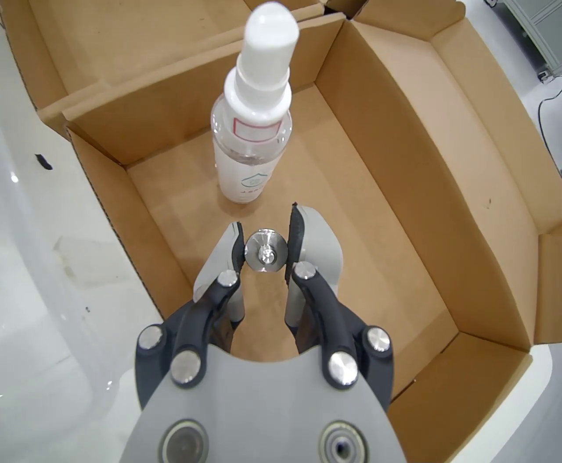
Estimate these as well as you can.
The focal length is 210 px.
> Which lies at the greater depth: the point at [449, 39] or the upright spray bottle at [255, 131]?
point at [449, 39]
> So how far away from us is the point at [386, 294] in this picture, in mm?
200
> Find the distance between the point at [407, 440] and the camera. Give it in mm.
151
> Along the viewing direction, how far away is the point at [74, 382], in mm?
149
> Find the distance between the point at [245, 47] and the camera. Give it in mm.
58
